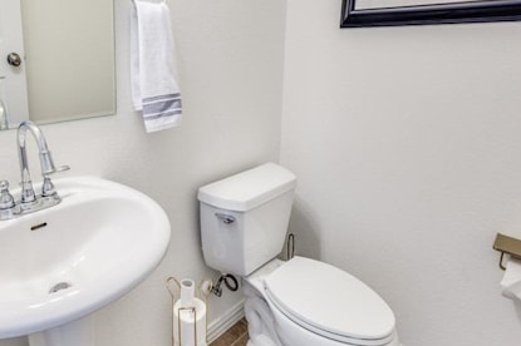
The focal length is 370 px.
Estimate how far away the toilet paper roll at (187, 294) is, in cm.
130.0
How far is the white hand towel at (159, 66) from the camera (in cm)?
106.9
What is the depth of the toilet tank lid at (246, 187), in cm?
136.2
